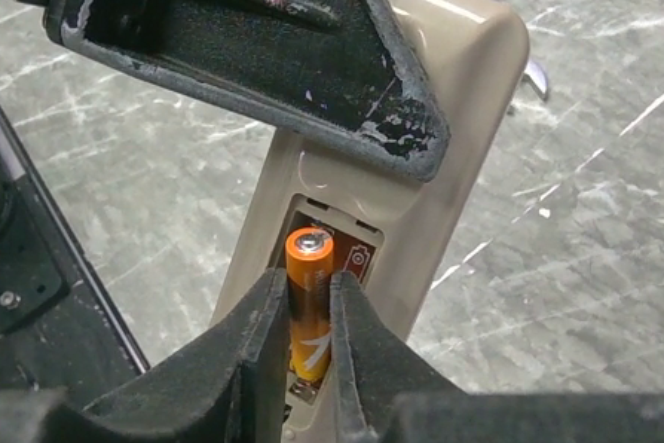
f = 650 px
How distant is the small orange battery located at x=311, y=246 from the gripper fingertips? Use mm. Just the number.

14

